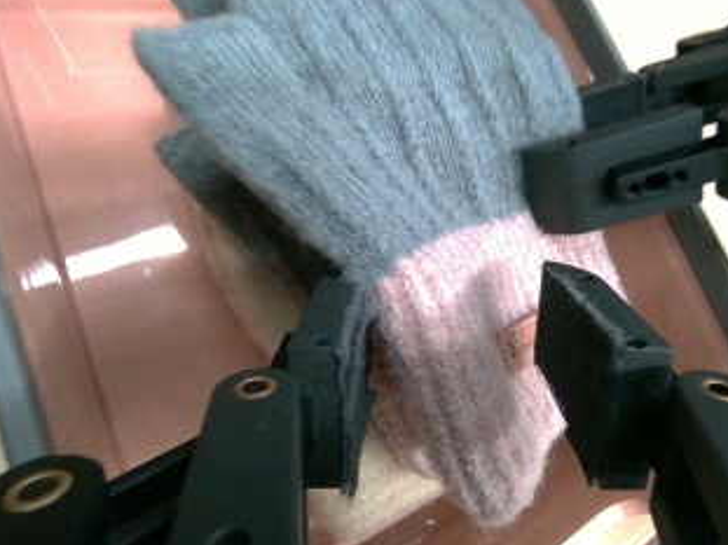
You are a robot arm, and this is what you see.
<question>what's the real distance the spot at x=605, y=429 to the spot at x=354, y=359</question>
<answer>0.041 m.</answer>
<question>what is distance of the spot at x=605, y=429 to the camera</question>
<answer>0.072 m.</answer>
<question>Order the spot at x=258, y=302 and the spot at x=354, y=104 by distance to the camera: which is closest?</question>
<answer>The spot at x=354, y=104.</answer>
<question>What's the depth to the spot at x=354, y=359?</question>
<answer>0.087 m.</answer>
